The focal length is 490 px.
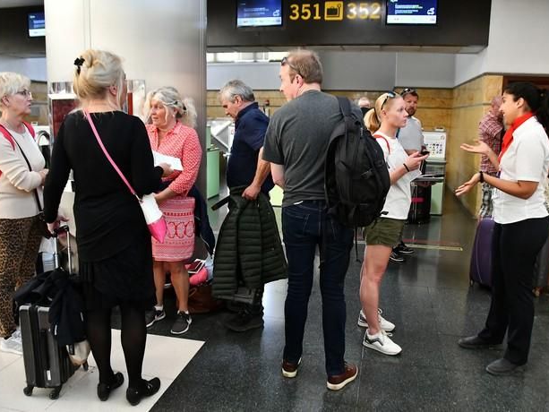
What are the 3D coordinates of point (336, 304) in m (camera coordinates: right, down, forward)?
(0.29, 0.46, 2.27)

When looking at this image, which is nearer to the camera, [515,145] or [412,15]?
[515,145]

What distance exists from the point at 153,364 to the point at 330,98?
5.48ft

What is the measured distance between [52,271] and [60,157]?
1.88 ft

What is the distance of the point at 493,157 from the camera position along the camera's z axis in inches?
102

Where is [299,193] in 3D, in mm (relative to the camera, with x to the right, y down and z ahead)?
(114, -55, 2200)

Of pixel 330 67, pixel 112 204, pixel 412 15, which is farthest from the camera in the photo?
pixel 330 67

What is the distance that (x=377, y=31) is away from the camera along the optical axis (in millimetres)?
6635

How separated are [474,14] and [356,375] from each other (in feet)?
18.6

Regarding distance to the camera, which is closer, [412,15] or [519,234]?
[519,234]

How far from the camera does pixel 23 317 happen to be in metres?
2.24

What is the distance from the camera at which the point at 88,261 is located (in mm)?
2057

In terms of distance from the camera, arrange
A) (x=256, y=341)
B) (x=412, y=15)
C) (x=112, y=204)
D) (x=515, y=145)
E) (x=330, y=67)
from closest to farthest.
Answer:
(x=112, y=204) → (x=515, y=145) → (x=256, y=341) → (x=412, y=15) → (x=330, y=67)

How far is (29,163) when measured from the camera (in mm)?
2674

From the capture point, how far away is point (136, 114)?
3.26 meters

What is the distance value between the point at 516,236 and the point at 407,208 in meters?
0.57

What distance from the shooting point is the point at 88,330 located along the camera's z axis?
216 centimetres

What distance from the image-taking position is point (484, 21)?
21.2 feet

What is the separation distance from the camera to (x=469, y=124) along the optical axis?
25.6 ft

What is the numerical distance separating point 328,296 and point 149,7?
7.31 feet

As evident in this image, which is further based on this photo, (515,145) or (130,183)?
(515,145)

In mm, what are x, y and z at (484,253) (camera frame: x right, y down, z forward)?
(1664, 372, 3820)

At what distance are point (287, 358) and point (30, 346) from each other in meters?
1.22
